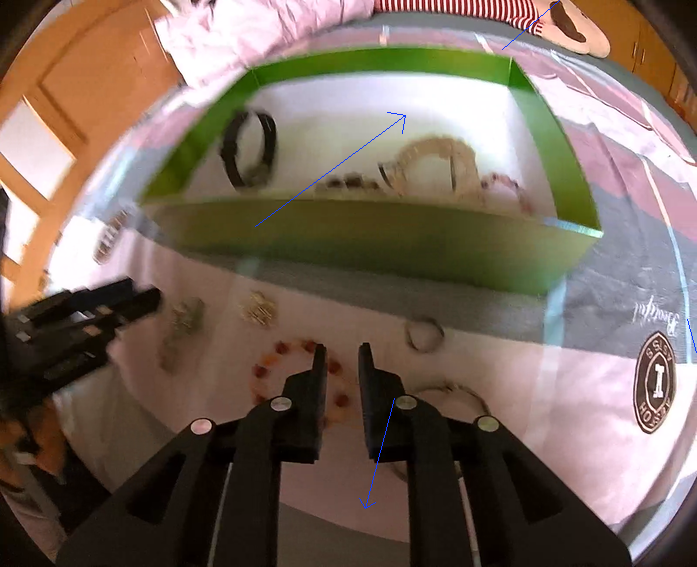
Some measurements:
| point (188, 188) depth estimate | 7.6 in. |
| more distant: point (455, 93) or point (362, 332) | Point (455, 93). |
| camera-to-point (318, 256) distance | 6.4 in. |
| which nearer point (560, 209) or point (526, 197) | Point (560, 209). |
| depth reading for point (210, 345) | 6.7 in. |
